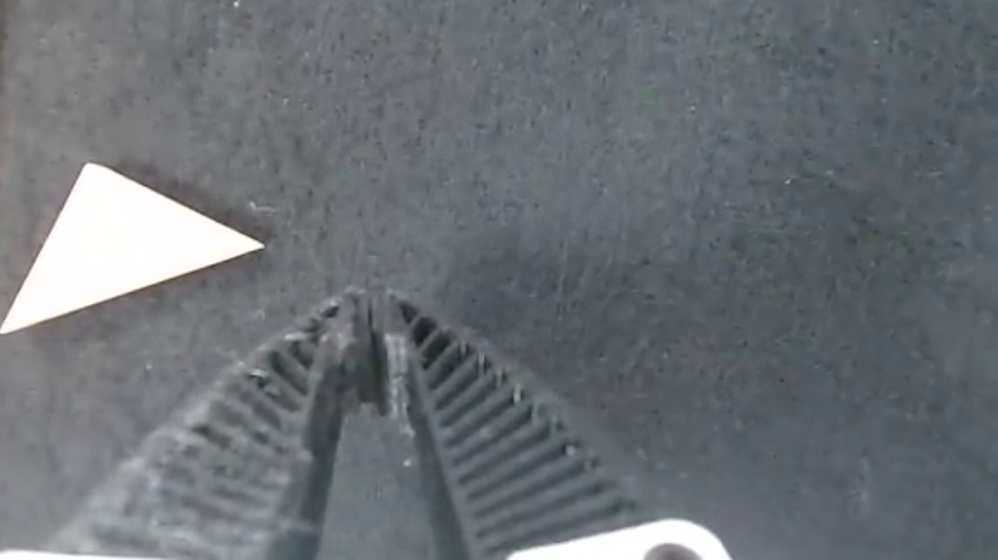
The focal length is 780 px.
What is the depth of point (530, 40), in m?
0.17
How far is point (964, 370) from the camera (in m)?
0.17
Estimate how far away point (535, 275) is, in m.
0.16
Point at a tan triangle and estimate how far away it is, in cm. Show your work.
Position in the image: (106, 251)
Endpoints: (88, 162), (131, 290)
Size in pixels = √((131 − 88)² + (290 − 162)²) = 135 px
Physical size ≈ 2.5 cm
Distance from the camera = focal length × physical size ÷ size in pixels = 780 × 2.5 ÷ 135 = 14.4 cm
